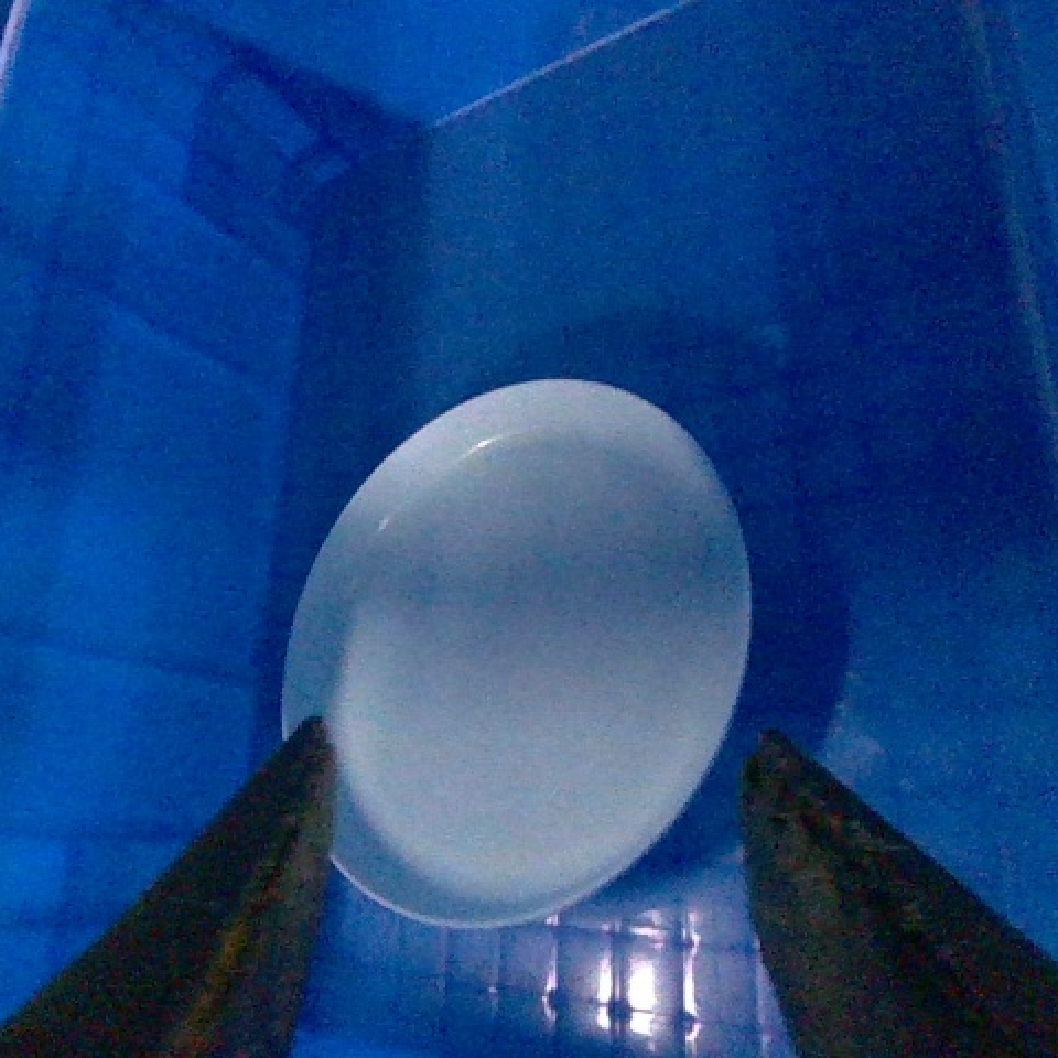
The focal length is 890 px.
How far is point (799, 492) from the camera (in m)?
0.285
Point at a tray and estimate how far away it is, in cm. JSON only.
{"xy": [516, 649], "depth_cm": 32.1}
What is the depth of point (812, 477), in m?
0.284
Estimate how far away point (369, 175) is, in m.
0.446
